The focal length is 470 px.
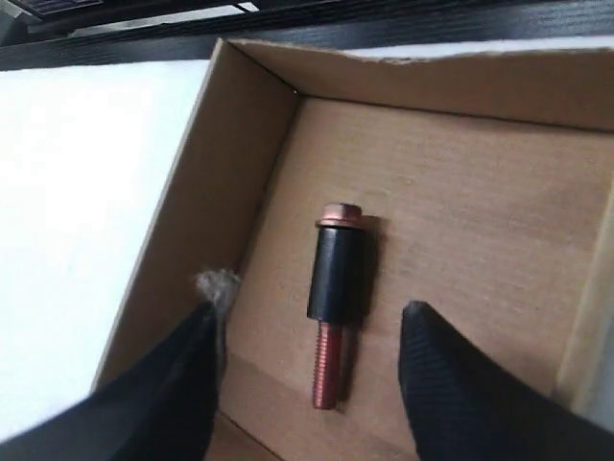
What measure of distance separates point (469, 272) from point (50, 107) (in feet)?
1.15

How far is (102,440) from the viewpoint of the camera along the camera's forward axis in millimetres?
61

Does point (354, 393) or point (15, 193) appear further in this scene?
point (15, 193)

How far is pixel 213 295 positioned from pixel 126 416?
14.5 cm

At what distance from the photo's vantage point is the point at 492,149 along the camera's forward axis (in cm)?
16.6

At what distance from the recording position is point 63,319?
0.29 meters

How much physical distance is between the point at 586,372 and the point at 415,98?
0.334 feet

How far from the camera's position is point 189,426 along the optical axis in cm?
8.7

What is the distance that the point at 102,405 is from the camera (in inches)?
2.77

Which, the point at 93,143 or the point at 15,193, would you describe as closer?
the point at 93,143

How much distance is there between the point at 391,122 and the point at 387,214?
0.127 feet

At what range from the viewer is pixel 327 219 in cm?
18.0

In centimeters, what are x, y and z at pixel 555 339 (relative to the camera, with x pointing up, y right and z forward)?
(-3.8, 7.3, 14.1)

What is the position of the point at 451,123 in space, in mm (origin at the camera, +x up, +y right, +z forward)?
(32, 52, 176)

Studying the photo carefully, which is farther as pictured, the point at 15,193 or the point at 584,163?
the point at 15,193

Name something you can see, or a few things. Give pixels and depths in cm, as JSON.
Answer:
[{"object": "cardboard box", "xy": [240, 172], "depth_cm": 21.4}]

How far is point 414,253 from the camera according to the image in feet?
0.56

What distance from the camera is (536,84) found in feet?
0.42
